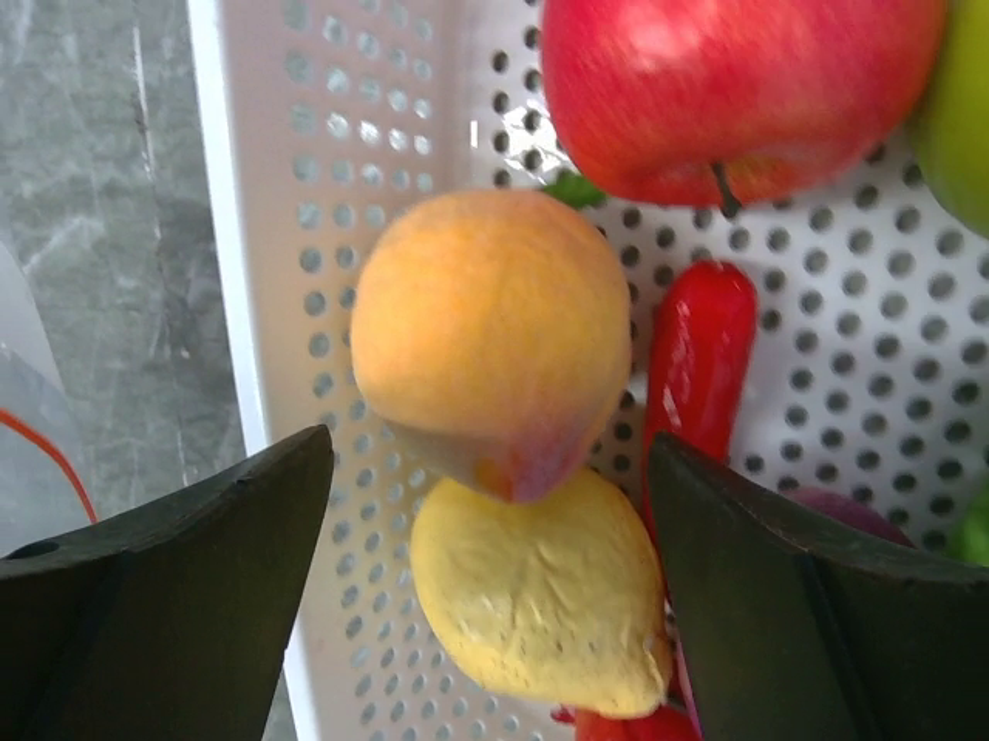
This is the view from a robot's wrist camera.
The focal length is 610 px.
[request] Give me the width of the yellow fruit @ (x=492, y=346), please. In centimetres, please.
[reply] The yellow fruit @ (x=492, y=346): about 7.1 centimetres.
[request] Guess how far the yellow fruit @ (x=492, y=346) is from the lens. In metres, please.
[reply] 0.133 metres from the camera.
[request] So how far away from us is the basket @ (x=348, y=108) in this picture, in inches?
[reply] Its depth is about 6.4 inches.
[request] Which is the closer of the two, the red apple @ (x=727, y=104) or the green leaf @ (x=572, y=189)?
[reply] The red apple, it seems.
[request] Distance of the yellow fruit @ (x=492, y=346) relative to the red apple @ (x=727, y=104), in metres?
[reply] The distance is about 0.066 metres.
